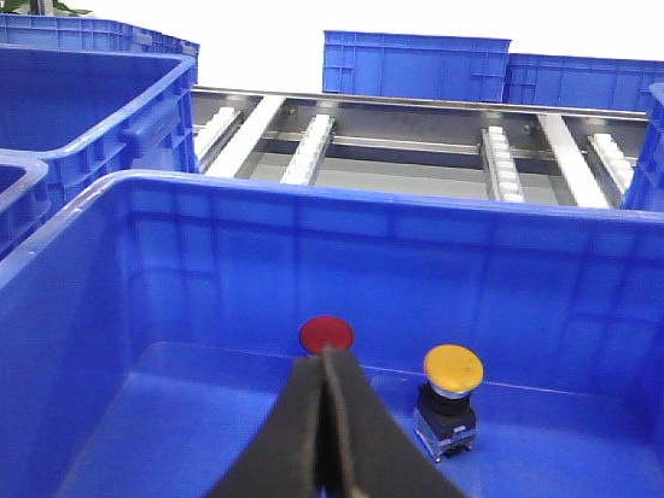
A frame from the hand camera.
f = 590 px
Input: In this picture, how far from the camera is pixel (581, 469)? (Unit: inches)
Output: About 16.0 in.
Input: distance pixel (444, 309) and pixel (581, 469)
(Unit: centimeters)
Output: The distance is about 13.7 cm.
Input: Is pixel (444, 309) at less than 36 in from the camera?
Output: Yes.
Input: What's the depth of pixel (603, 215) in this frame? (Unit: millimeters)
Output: Around 388 mm.
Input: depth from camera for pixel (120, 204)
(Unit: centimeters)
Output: That's 42.7 cm.
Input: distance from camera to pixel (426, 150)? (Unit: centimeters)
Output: Looks like 96.4 cm.
